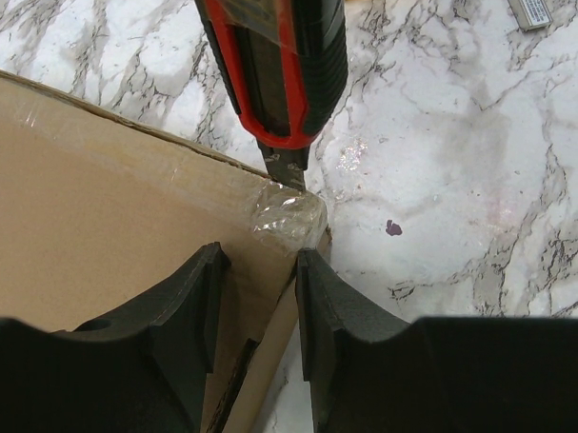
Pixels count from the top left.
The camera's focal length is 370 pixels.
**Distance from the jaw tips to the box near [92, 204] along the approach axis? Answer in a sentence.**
In the pointing direction, the distance still to close between the jaws and the box is 1.1 inches.

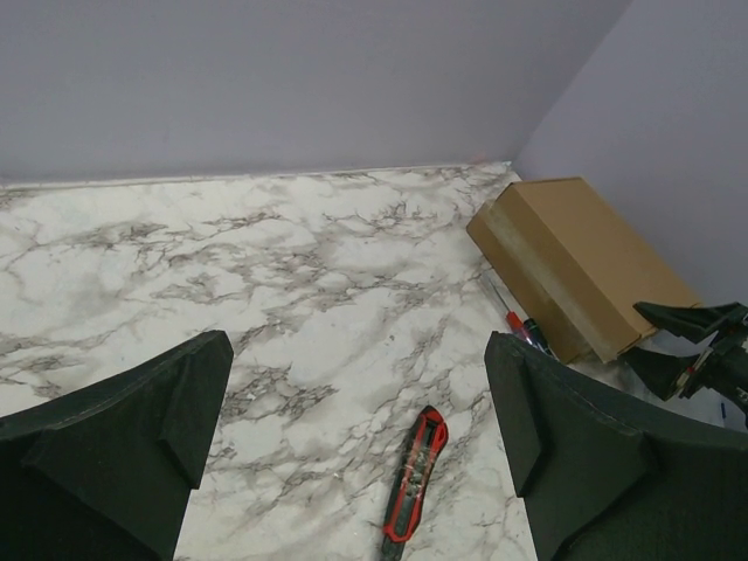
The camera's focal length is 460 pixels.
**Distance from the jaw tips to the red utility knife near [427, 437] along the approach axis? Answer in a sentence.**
In the pointing direction, the distance still to close between the jaws and the red utility knife is 4.2 inches.

